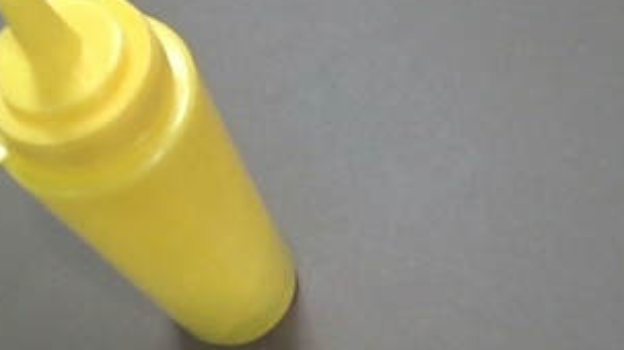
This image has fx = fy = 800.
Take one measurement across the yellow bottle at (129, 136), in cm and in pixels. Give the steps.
Actual span ~ 4.4 cm
Endpoints: (58, 217), (193, 65)
Span in pixels = sqrt((193 - 58)**2 + (217 - 65)**2) = 203 px
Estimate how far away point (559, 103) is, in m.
0.30
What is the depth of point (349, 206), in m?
0.30
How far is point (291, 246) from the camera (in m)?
0.30
